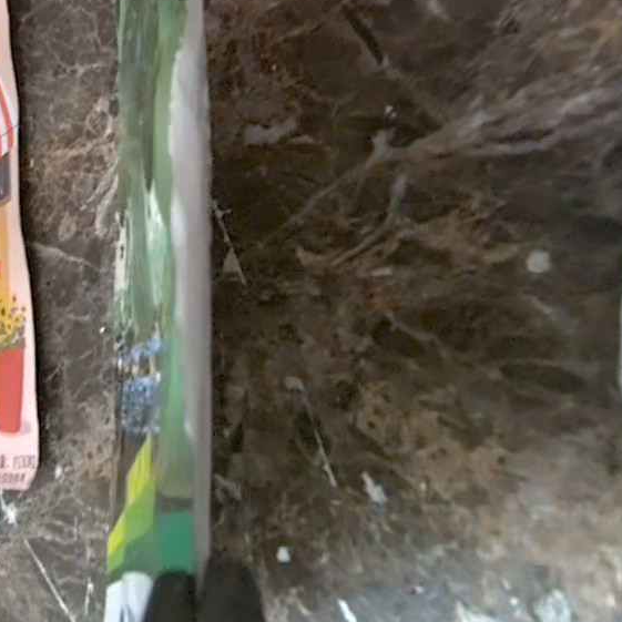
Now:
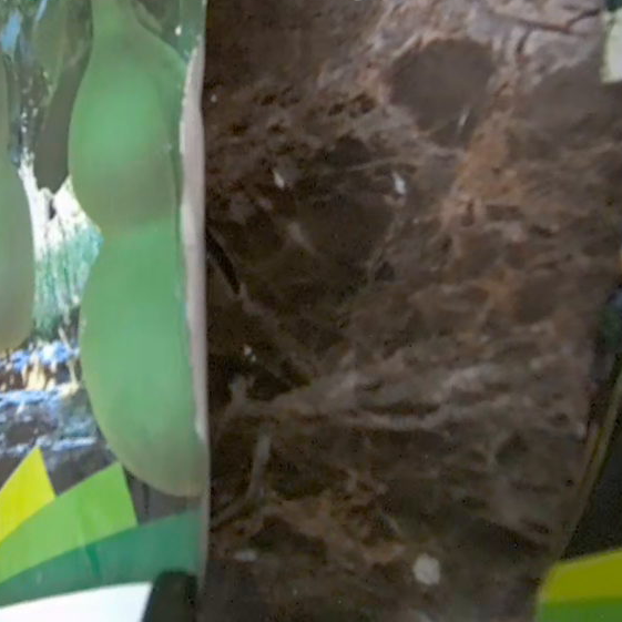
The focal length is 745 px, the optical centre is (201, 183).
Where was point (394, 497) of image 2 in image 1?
[511, 207]
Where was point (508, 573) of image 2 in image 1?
[608, 254]
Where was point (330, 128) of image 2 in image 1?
out of view
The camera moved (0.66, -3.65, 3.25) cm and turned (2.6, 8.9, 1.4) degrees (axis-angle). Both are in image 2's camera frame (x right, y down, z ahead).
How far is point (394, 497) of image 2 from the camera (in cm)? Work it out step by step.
Match in image 1: (511, 207)
Lens distortion: small, but non-square pixels can throw off triangulation
Estimated depth: about 11.8 cm
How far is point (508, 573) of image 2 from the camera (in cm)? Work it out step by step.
Match in image 1: (608, 254)
Lens distortion: small, but non-square pixels can throw off triangulation
Estimated depth: about 10.8 cm
